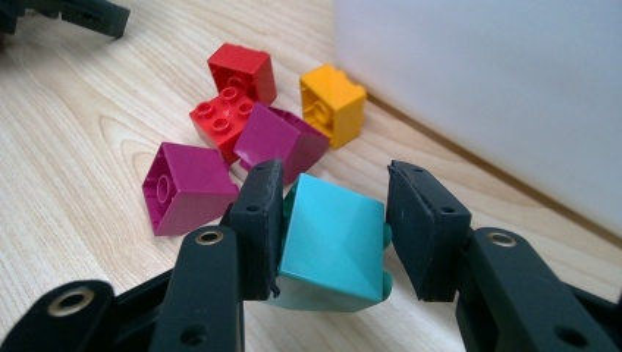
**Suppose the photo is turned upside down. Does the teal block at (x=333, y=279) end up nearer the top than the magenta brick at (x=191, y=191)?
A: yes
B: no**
A

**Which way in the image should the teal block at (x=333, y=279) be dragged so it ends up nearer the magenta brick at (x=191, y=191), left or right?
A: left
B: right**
A

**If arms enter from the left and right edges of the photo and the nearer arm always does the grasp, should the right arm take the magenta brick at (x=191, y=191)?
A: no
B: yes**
A

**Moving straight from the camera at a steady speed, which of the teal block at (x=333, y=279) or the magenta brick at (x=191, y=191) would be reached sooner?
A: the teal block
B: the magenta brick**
A

